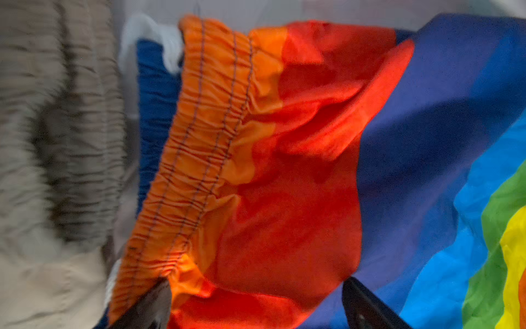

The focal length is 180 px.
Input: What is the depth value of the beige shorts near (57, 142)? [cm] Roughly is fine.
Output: Roughly 9cm.
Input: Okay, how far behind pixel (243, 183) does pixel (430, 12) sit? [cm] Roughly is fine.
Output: The gap is 3cm.
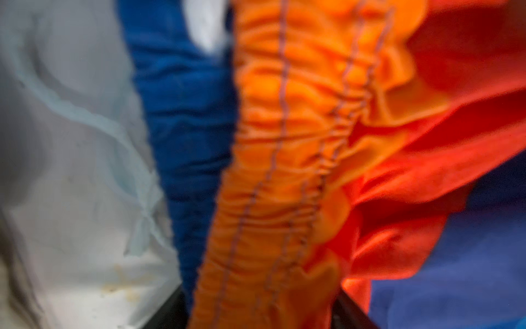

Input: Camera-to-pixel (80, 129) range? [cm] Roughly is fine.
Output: Roughly 6cm from the viewpoint.
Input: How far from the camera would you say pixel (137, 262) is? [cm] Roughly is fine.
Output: About 8cm from the camera.
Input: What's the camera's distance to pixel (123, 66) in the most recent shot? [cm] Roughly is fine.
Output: Somewhere near 6cm.
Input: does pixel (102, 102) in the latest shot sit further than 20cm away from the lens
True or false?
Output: false
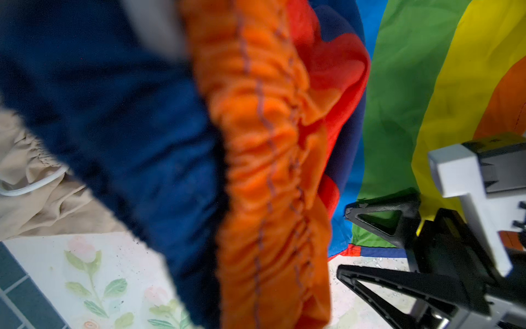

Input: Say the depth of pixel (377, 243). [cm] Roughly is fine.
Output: Looks like 24cm.
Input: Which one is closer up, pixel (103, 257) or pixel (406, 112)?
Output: Pixel (406, 112) is closer to the camera.
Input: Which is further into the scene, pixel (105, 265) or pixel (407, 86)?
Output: My answer is pixel (105, 265).
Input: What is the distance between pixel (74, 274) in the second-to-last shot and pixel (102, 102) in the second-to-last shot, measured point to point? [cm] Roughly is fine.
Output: 7cm or so.
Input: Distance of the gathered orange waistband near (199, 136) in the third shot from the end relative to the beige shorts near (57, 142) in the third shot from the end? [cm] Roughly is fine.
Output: Looks like 7cm.
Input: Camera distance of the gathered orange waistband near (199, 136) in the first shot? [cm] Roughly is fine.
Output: That's 9cm.
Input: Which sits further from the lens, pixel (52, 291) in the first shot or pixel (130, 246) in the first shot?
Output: Pixel (52, 291) in the first shot is deeper.
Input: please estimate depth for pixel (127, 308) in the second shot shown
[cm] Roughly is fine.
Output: Maybe 9cm.
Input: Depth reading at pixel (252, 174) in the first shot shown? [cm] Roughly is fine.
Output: It's roughly 10cm from the lens.
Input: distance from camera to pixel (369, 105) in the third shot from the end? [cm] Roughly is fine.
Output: It's roughly 10cm from the lens.
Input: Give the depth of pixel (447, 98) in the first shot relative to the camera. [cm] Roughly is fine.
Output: 10cm.
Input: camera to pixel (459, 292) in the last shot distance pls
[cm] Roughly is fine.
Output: Its depth is about 14cm.
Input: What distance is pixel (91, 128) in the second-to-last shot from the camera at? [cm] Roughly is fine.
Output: The depth is 6cm.
